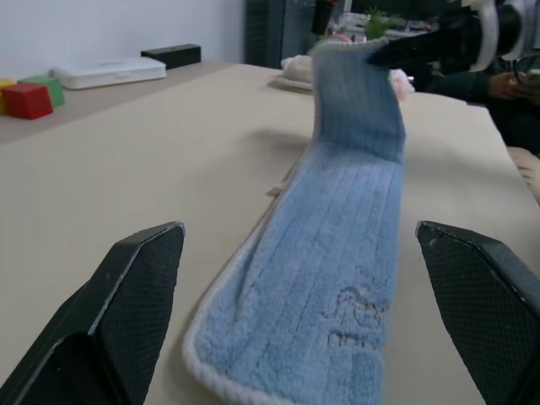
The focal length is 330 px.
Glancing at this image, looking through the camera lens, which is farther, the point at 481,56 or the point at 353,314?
the point at 481,56

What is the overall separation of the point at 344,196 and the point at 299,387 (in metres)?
0.19

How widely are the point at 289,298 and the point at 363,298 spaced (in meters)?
0.05

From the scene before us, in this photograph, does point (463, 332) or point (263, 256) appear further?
point (263, 256)

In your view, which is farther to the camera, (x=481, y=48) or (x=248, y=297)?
(x=481, y=48)

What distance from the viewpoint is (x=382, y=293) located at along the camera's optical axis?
0.703ft

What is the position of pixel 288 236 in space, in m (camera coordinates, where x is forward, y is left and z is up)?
(0.251, -0.013, -0.025)

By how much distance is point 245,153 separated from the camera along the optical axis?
0.40m

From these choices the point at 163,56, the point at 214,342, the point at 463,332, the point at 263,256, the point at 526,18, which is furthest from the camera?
the point at 163,56

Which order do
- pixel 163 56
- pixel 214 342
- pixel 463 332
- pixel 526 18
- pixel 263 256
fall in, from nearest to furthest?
pixel 463 332, pixel 214 342, pixel 263 256, pixel 526 18, pixel 163 56

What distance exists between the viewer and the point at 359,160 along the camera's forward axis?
14.85 inches

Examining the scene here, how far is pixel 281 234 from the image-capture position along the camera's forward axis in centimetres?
25.1

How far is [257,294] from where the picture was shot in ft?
0.66

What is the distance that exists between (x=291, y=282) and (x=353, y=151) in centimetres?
23.3

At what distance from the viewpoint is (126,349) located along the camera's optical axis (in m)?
0.07

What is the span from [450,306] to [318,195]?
0.738 ft

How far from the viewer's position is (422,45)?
1.094 feet

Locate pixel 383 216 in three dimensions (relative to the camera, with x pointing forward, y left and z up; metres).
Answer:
(0.290, -0.099, -0.011)

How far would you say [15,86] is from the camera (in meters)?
0.46

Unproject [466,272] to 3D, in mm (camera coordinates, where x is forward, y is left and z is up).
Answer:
(77, -46, -16)

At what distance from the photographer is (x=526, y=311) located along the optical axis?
61 millimetres

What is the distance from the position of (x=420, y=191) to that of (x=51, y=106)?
20.47 inches

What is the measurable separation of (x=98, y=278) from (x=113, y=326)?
0.01m
